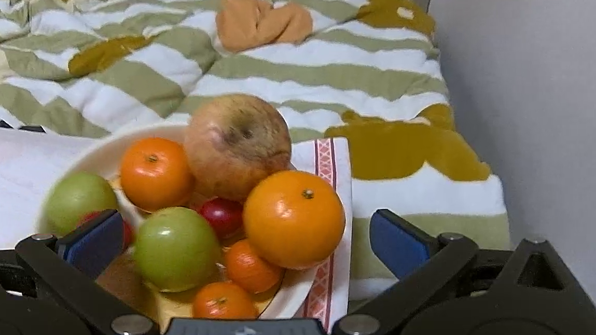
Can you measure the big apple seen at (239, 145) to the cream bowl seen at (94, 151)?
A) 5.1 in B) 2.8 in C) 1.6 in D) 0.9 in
A
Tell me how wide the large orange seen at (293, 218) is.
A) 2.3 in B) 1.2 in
A
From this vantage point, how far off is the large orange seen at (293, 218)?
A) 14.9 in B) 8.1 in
B
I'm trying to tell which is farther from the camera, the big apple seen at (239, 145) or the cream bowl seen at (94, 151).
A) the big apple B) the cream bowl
B
